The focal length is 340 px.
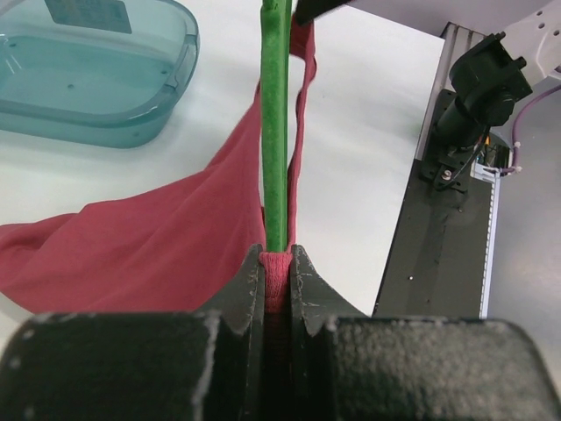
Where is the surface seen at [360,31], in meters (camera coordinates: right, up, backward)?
(0.146, 0.345, -0.645)

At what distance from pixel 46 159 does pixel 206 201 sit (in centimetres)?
25.7

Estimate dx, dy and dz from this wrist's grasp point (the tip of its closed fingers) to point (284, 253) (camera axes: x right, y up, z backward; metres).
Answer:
(0.002, 0.003, 0.028)

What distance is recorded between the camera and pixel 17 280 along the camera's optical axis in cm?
33.3

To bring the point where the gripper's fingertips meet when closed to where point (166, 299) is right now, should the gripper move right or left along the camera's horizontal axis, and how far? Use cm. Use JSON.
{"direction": "left", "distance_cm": 10.6}

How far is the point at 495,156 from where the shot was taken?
526 mm

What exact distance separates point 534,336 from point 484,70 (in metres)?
0.320

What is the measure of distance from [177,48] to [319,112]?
0.790 feet

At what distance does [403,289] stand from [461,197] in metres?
0.173

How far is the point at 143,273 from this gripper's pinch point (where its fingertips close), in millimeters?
219

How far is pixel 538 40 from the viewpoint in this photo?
37.3 centimetres

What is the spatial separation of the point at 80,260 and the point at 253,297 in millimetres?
310

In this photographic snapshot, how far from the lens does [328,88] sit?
0.559 m

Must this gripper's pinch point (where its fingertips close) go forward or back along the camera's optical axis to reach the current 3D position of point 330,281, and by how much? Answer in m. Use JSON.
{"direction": "forward", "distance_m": 0.254}

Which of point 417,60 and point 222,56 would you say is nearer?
point 222,56

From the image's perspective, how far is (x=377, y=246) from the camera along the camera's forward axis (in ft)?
1.421

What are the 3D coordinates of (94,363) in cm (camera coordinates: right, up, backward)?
(-1.8, -1.4, -3.2)

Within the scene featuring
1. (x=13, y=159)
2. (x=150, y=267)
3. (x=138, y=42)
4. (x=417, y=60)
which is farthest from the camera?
(x=417, y=60)

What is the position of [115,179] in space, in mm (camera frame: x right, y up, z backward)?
(-215, 43, -435)

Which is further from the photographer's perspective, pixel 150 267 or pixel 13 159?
pixel 13 159

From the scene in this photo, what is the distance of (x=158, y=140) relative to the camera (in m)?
0.471

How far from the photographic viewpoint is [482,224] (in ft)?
1.522

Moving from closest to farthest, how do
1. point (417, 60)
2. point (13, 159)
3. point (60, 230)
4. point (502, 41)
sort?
point (60, 230)
point (502, 41)
point (13, 159)
point (417, 60)

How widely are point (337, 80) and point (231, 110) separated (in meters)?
0.192

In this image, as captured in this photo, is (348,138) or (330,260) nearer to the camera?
(330,260)

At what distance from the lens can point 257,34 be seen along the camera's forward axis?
60.3cm

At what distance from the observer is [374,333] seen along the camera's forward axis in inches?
1.34
